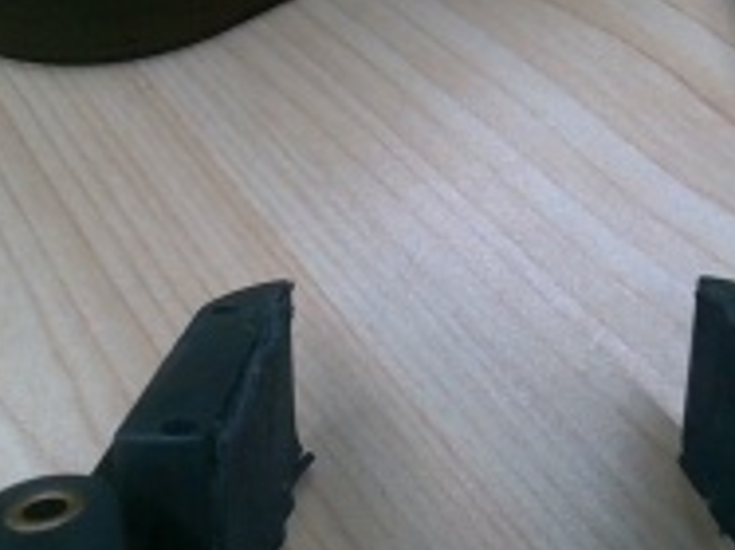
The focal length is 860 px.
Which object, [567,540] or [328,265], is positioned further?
[328,265]

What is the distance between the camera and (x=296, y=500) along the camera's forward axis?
0.346ft

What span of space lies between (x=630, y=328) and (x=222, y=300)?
2.27 inches

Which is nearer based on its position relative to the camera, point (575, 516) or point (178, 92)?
point (575, 516)

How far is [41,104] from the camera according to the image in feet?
0.468

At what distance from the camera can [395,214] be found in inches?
5.00

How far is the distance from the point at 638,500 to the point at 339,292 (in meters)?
0.048

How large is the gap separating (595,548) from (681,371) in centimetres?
2.7

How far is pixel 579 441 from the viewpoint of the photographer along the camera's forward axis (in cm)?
10.7

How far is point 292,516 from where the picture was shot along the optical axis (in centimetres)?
10.5

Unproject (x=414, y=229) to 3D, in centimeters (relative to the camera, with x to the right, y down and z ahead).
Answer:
(0.7, -0.7, 12.5)

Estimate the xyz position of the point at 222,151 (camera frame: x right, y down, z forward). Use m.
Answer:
(-0.022, -0.019, 0.135)

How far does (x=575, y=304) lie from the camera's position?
0.384 feet

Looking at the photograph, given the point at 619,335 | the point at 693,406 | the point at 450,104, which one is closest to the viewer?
the point at 693,406

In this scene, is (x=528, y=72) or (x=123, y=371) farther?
(x=528, y=72)

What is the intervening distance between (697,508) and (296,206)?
6.9 cm

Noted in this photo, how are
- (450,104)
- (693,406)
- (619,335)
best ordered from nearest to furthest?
(693,406) < (619,335) < (450,104)

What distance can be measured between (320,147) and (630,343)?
5.6 centimetres

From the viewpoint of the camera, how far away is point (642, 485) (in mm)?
103

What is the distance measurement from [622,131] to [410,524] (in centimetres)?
7.0

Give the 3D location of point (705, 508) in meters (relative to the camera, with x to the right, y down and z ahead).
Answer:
(0.041, 0.028, 0.101)

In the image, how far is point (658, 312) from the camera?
116 mm

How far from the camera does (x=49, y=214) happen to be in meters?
0.130
